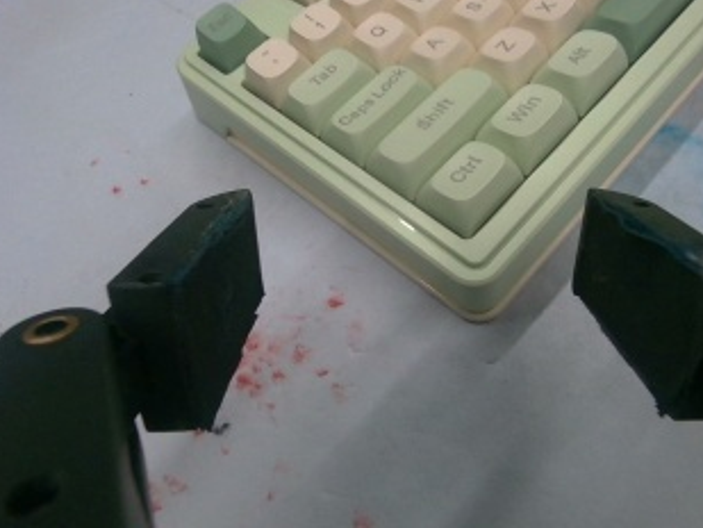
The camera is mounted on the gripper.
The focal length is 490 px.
Input: I'd like the distance from the camera to the Ctrl key at [476, 180]. Measure in inches.
Output: 4.7 in
Input: For a two-finger grasp, how wide is the Ctrl key at [476, 180]? Measure in inches.
Output: 0.9 in
